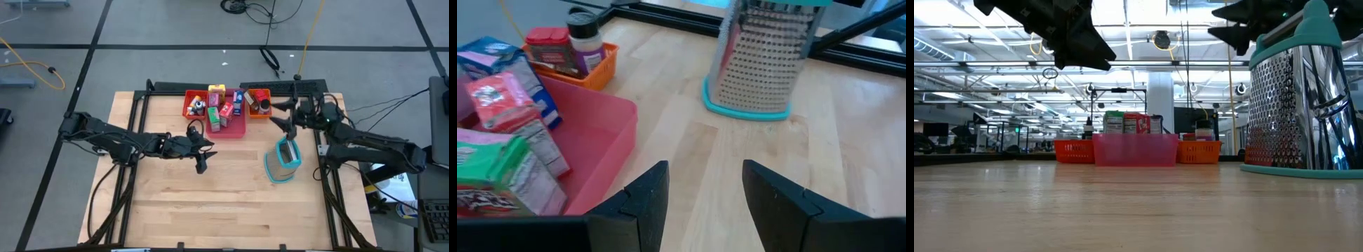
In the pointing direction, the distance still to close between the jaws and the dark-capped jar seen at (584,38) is 0.27 meters.
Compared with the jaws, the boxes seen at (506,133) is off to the left.
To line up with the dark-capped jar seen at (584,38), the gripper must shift left.
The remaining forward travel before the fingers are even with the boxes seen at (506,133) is 0.08 meters.
